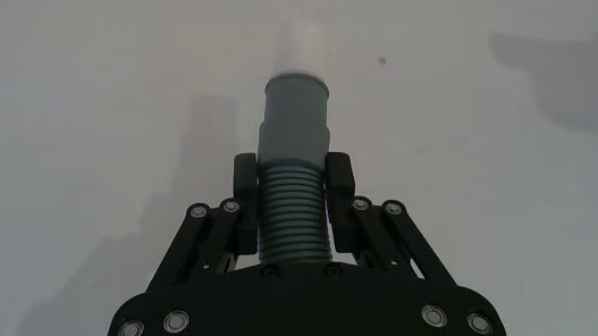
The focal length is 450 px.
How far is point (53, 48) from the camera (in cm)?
28.1
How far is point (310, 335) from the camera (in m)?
0.10
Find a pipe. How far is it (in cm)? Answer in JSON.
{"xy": [291, 223], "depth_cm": 15.9}
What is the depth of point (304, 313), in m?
0.11
